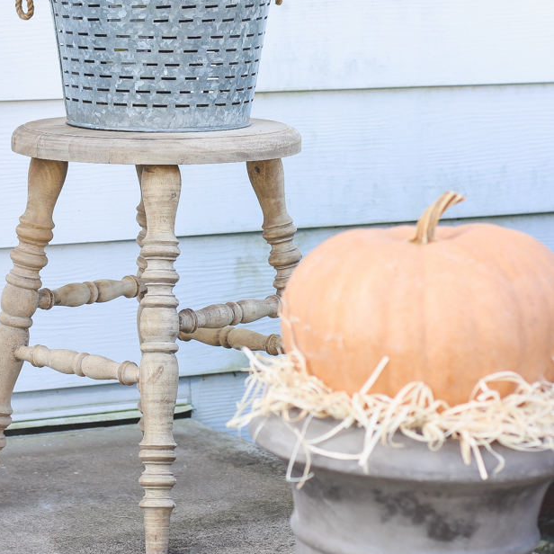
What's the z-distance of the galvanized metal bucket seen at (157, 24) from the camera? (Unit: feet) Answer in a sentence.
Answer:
It's about 5.9 feet away.
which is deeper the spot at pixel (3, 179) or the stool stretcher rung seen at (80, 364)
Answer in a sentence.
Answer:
The farther one is the spot at pixel (3, 179).
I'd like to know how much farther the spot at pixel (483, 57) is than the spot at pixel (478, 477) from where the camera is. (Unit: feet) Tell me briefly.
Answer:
By about 3.7 feet.
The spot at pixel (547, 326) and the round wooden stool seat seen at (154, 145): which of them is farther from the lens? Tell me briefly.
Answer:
The round wooden stool seat seen at (154, 145), by depth.
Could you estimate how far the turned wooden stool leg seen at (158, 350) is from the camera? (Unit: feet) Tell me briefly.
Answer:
About 6.0 feet.
